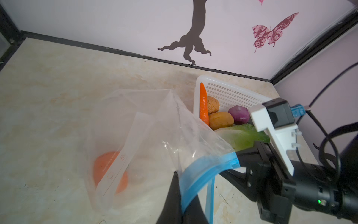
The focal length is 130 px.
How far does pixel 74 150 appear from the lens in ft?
0.968

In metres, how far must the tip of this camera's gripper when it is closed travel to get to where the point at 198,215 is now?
0.037

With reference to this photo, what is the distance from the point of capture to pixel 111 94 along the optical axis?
0.390 meters

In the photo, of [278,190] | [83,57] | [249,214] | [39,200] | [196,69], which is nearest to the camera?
[278,190]

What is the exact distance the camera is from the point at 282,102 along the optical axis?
16.4 cm

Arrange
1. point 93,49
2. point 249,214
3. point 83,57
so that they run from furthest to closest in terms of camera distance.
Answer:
point 93,49 > point 83,57 > point 249,214

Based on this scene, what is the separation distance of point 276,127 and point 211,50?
495mm

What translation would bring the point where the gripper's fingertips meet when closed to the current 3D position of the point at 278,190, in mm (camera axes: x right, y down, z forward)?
(123, 47, 62)

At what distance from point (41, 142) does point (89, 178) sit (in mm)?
134

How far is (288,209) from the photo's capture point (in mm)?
150

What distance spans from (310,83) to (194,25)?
0.656 meters

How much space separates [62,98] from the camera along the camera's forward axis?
0.341 meters

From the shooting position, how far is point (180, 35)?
504 mm

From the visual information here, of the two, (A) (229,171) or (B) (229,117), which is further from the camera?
(B) (229,117)

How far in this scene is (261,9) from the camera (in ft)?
1.544

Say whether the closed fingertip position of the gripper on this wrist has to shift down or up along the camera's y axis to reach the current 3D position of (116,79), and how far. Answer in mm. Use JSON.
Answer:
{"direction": "up", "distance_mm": 136}

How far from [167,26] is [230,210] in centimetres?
59.3

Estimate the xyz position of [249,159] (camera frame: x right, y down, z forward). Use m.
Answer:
(0.106, 0.076, 0.190)

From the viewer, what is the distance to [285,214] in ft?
0.499

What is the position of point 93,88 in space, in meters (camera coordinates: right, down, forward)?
(-0.267, -0.053, 0.382)

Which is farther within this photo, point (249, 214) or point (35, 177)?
point (249, 214)

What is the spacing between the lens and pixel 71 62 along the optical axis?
398 millimetres

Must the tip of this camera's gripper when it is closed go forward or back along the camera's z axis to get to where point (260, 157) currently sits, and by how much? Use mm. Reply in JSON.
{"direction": "forward", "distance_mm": 98}

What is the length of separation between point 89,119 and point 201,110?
0.315m

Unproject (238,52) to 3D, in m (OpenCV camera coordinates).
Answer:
(0.284, -0.250, 0.615)

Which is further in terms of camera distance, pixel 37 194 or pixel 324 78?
pixel 324 78

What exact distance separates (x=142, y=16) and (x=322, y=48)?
0.831m
